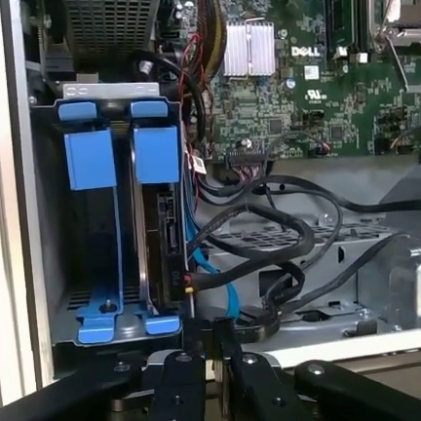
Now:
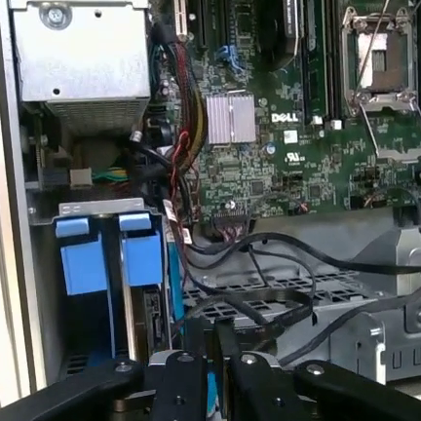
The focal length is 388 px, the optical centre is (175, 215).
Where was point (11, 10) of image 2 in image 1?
out of view
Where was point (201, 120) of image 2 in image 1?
[219, 32]
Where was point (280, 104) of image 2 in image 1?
[300, 37]
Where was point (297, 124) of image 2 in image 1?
[319, 59]
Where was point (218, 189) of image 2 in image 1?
[234, 126]
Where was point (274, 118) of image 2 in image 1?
[294, 51]
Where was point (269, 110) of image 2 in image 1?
[289, 43]
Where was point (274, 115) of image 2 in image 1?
[294, 48]
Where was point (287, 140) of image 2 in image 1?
[307, 76]
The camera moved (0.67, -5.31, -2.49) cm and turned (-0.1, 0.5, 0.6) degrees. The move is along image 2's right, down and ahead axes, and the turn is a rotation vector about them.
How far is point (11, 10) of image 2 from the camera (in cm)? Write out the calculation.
Same point in image 1: out of view, so can't triangulate
Estimated depth ≈ 17.8 cm
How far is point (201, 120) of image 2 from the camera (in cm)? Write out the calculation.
Same point in image 1: (219, 32)
Lens distortion: small
Corrected for the turn = (219, 32) rotated by (0.1, -0.5, -0.6) degrees = (214, 31)
Parallax in y = 31 - 120 = -89 px
Pixels from centre = 31 - 215 = -184 px
Depth = (focal length · move down - pixels from centre · move ahead) / parallax = (388 · (-5.31) - (-184) · (-2.49)) / (-89) = (-2060.28 - 458.16) / (-89) = -2518.44 / (-89) = 28.3 cm
